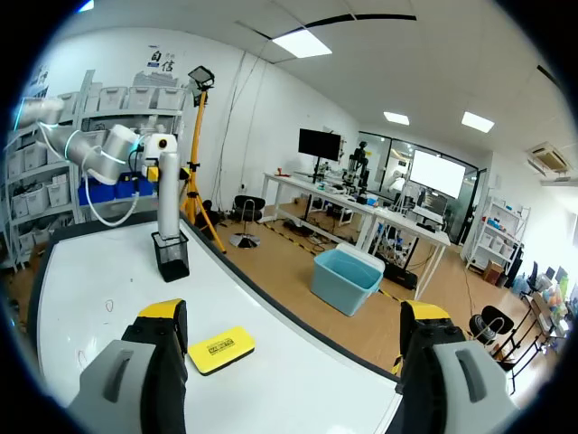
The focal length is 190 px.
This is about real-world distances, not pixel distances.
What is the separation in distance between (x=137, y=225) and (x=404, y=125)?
18.508ft

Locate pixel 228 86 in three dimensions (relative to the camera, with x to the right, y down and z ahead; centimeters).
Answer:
(-94.6, -194.0, 212.0)

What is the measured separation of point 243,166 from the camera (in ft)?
9.51

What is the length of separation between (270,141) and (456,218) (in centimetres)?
535.6

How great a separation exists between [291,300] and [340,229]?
2092 millimetres

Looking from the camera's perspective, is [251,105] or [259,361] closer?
[259,361]

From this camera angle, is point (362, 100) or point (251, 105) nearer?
point (251, 105)

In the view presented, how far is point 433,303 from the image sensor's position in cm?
157.5

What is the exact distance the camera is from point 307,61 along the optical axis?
89.37 inches

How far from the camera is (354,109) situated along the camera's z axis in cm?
421.5

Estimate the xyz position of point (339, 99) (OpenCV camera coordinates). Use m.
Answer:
(1.064, -2.868, 3.721)

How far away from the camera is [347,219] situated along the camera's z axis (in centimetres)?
373.9

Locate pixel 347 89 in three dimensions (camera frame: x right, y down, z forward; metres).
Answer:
(1.075, -2.657, 3.053)

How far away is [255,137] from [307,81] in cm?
174.2

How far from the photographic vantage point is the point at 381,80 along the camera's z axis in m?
2.27

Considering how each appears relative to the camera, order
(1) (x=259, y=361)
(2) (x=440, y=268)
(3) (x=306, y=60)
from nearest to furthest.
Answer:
1. (1) (x=259, y=361)
2. (3) (x=306, y=60)
3. (2) (x=440, y=268)

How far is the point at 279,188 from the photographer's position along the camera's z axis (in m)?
2.89

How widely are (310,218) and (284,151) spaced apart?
4.460 ft

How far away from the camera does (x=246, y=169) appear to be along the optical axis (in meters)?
2.96

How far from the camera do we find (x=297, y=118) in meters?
3.39

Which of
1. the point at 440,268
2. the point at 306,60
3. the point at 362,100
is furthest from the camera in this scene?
the point at 362,100

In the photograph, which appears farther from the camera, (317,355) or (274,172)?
(274,172)

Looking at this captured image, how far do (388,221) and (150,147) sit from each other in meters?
1.71
